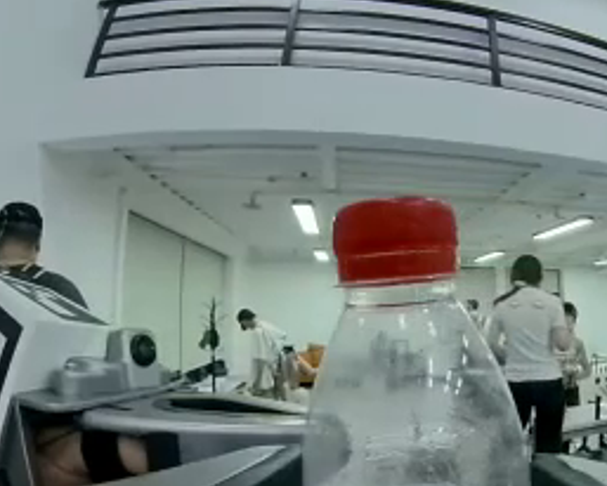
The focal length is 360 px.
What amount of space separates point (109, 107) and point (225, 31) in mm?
975

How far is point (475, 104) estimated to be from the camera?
6.816 ft

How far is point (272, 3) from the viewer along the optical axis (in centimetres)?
260.1

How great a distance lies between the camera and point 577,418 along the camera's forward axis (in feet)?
5.841

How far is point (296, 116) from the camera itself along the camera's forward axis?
2.203 m

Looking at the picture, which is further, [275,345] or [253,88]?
[275,345]

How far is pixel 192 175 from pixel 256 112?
1.763m

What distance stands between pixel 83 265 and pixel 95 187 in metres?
0.658

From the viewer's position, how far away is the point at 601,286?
4820 millimetres

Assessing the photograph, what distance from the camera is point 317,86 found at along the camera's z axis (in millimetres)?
2206

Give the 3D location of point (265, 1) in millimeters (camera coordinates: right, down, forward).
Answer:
(-377, -1850, 2609)

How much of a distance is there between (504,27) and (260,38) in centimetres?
190.8

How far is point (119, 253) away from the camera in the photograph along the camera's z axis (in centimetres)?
352.0

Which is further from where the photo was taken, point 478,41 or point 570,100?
point 478,41

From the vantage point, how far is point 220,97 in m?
2.275

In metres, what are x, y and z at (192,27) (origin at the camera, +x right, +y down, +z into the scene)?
(-0.909, -1.626, 2.640)

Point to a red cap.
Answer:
(395,239)

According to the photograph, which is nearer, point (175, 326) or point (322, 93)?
point (322, 93)
